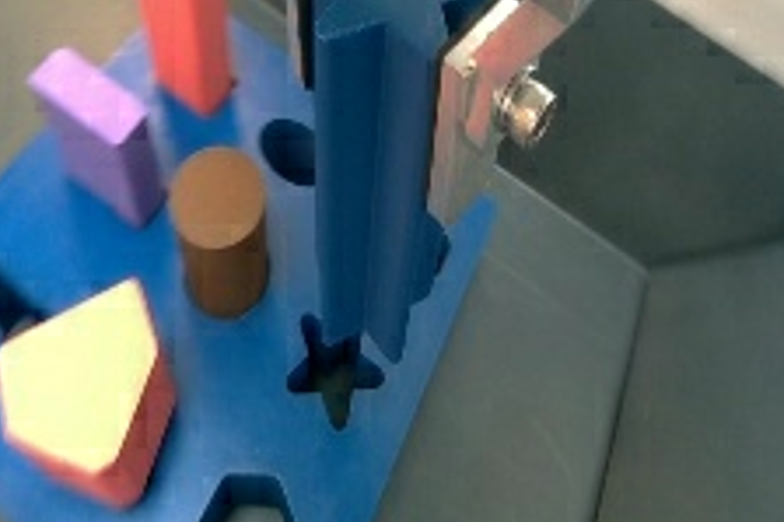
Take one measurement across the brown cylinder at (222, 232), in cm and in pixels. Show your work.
True size ≈ 3.5 cm
Edges: (181, 235), (265, 230)
Size in pixels = √((265 - 181)² + (235 - 230)²) = 84 px
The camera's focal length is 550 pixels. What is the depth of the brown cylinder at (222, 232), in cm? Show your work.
Distance from the camera = focal length × true size / size in pixels = 550 × 3.5 / 84 = 22.9 cm
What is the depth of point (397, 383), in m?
0.263
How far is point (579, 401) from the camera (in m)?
0.324
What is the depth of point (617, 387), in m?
0.332
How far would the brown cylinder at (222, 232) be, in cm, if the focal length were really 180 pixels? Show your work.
Distance from the camera = focal length × true size / size in pixels = 180 × 3.5 / 84 = 7.5 cm
